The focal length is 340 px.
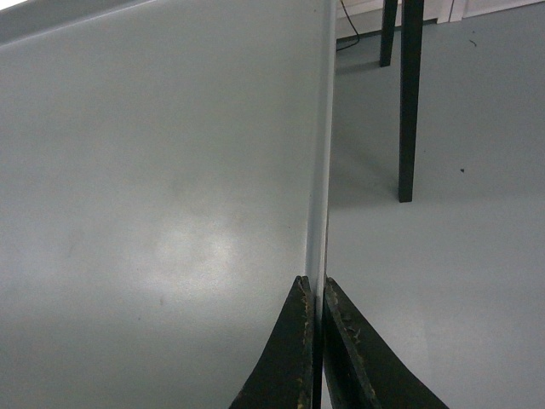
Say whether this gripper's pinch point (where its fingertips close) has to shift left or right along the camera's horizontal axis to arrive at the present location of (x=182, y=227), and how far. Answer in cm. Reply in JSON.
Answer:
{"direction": "left", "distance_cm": 4.5}

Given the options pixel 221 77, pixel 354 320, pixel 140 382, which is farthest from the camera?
pixel 221 77

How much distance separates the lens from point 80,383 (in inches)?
4.64

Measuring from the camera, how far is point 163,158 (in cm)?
14.4

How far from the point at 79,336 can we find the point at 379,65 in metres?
1.374

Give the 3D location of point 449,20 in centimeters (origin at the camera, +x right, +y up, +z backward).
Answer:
(63.9, 71.0, -126.5)

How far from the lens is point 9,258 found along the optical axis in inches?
6.09

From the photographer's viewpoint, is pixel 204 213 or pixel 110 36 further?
pixel 110 36

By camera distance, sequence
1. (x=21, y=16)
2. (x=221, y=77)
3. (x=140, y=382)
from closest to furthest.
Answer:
(x=140, y=382)
(x=221, y=77)
(x=21, y=16)

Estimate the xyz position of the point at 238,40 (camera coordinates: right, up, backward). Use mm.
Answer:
(-19, 79, -158)

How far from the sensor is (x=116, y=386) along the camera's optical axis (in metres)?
0.113

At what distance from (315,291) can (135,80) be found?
0.143 m

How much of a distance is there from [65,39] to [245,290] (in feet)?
0.662

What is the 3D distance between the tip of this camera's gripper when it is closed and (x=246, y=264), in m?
0.024

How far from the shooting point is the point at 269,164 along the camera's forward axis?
0.126 metres

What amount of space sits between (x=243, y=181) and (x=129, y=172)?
5.6cm

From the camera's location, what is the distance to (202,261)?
12.0 centimetres

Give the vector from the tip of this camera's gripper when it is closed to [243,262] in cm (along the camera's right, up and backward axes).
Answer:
(-2.1, 0.5, -1.4)

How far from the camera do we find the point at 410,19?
61.6 centimetres

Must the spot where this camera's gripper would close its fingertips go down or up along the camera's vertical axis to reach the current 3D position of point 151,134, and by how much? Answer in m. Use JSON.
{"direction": "up", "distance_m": 0.057}

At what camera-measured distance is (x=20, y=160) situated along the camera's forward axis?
7.08 inches

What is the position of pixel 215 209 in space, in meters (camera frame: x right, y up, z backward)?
(-0.023, 0.000, -0.126)

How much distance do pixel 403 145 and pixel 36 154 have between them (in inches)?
32.51

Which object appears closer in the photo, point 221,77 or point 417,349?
point 221,77

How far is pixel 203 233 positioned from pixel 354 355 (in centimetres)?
7.3

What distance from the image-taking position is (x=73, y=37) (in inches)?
8.08

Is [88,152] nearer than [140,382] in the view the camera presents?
No
